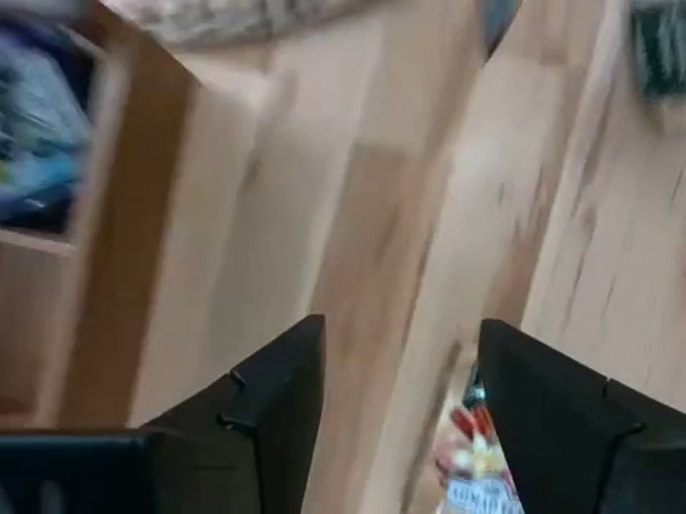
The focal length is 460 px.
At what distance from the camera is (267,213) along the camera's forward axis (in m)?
0.203

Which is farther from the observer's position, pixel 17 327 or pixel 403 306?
pixel 17 327

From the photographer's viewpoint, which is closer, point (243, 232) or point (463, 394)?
point (463, 394)

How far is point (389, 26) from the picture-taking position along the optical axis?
19.6 cm

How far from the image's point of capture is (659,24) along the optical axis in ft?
0.575

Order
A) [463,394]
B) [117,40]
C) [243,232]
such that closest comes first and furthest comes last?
1. [117,40]
2. [463,394]
3. [243,232]

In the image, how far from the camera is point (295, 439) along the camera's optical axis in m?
0.075

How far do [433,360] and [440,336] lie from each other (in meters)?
0.011

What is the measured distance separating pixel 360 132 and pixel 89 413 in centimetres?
15.8

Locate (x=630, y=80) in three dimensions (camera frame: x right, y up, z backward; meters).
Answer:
(0.116, 0.071, -0.179)

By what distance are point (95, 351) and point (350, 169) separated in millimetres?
125

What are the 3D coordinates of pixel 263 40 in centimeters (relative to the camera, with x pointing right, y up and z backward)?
(-3.4, 9.5, -20.5)

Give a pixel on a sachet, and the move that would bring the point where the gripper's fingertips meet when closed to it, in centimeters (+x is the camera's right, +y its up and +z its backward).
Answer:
(473, 460), offset (3.6, -6.1, -7.3)

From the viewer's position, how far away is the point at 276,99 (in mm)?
204

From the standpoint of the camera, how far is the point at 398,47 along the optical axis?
19.5 cm

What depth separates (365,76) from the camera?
0.648ft

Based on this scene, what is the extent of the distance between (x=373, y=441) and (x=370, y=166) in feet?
0.382

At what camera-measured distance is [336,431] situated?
0.196 m
